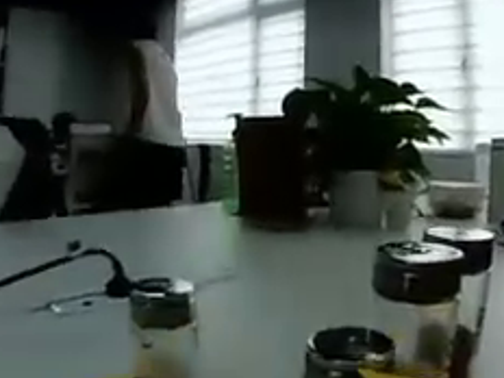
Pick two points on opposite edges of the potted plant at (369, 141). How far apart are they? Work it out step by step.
True size ≈ 28.8 cm
Opposite edges: (313, 167), (426, 116)
Apparent size = √((426 - 313)² + (167 - 116)²) = 124 px
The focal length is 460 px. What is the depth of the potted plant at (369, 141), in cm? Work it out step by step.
Depth = focal length × true size / apparent size = 460 × 28.8 / 124 = 106.8 cm
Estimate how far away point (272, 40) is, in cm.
358.8
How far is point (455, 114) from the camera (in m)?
2.487
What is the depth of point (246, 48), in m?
3.818
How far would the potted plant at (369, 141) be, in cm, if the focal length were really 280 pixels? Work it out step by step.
Depth = focal length × true size / apparent size = 280 × 28.8 / 124 = 65.0 cm
